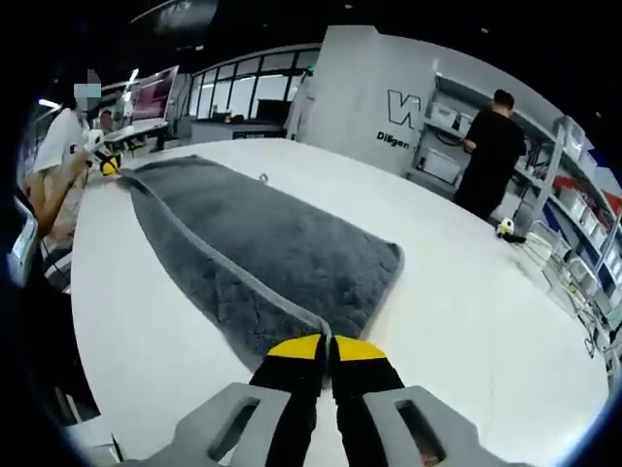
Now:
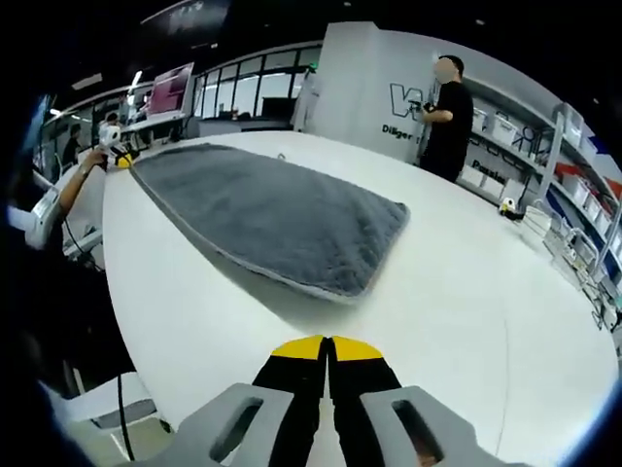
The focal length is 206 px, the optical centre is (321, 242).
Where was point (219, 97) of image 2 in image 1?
[215, 97]
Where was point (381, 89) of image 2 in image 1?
[378, 96]
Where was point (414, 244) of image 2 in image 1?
[406, 307]
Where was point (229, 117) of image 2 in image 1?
[223, 119]
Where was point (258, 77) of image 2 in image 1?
[254, 78]
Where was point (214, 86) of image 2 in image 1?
[211, 85]
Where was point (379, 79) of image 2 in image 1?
[377, 85]
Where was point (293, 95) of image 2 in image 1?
[289, 98]
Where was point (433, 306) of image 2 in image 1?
hidden
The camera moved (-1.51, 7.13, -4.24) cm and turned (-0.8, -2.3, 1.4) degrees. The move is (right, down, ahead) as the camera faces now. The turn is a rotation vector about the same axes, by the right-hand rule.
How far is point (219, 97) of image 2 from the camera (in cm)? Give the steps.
Same point in image 1: (215, 97)
Lens distortion: too large to triangulate
Depth by eye: about 418.9 cm
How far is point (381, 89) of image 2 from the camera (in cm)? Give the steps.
Same point in image 1: (378, 96)
Lens distortion: too large to triangulate
Depth by eye: about 211.0 cm
